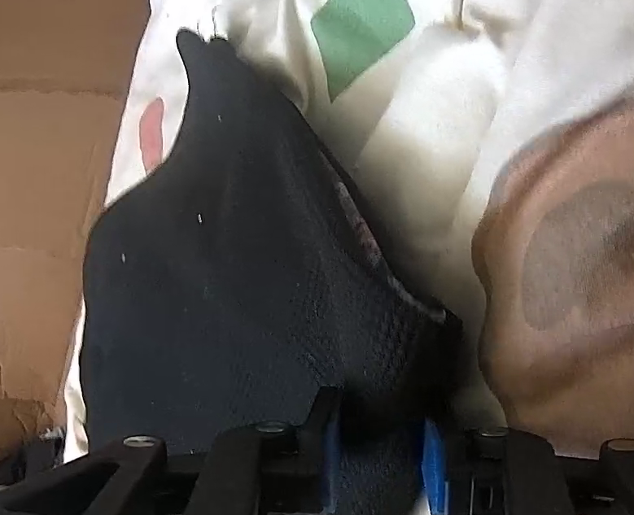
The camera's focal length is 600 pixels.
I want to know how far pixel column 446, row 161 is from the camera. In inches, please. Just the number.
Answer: 6.0
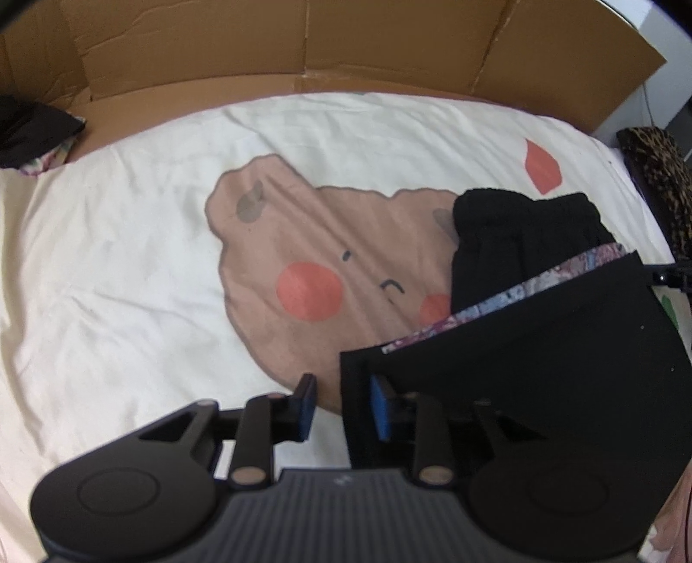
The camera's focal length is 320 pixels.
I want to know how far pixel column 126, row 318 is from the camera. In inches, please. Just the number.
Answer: 6.5
